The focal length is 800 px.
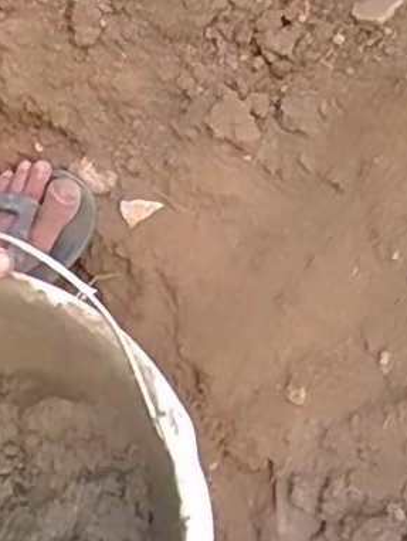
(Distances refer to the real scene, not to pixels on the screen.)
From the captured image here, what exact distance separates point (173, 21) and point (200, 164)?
0.116 metres

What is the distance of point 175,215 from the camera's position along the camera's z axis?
0.667 m

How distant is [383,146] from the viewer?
0.600 meters

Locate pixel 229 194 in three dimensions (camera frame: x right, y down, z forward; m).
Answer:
(0.020, -0.062, 0.649)

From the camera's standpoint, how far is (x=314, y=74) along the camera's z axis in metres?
0.604

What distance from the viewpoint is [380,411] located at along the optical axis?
615 mm

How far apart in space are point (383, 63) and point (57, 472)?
0.380 meters

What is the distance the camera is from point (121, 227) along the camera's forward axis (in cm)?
68.6

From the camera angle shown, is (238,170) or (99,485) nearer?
(99,485)

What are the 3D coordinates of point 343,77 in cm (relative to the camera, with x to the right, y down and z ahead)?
(10.6, -14.7, 60.1)

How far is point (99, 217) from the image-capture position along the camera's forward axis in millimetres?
690

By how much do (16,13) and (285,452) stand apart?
0.425 meters

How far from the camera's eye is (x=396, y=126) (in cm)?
59.5

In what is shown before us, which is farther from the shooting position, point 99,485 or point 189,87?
point 189,87

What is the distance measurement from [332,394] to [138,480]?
6.91 inches

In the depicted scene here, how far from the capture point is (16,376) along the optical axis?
601 millimetres

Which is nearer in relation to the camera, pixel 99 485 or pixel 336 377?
pixel 99 485

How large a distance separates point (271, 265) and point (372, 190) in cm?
10.1

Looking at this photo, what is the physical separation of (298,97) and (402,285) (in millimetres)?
161

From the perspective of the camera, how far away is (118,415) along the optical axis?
1.803 ft

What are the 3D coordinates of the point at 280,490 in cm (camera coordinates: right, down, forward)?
(6.0, 17.6, 66.4)
